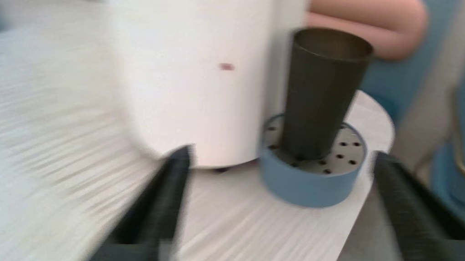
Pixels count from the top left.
* **the dark cup measured length:** 131 mm
* **required jaw opening for the dark cup:** 62 mm
